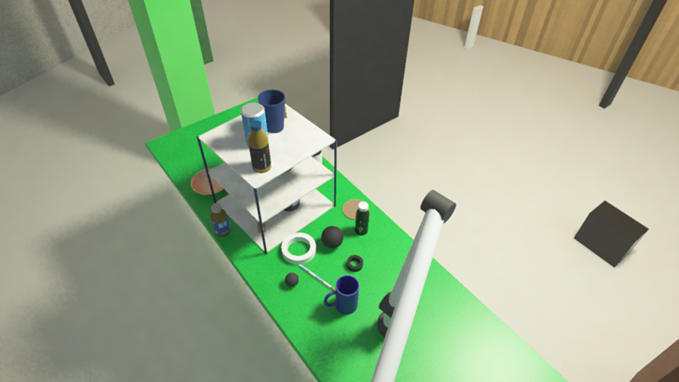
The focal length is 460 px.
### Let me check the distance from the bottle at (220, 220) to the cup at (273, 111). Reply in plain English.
Just about 0.39m.

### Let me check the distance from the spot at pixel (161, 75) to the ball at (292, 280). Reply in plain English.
Just about 1.53m.

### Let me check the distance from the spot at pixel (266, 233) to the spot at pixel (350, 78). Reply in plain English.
Just about 1.45m.

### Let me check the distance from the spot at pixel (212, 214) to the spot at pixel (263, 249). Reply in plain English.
Just about 0.19m.

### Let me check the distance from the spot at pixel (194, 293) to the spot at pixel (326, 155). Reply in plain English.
Just about 1.19m.

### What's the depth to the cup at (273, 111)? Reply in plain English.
1.34m from the camera.

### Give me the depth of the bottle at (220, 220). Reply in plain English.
Roughly 1.46m from the viewpoint.

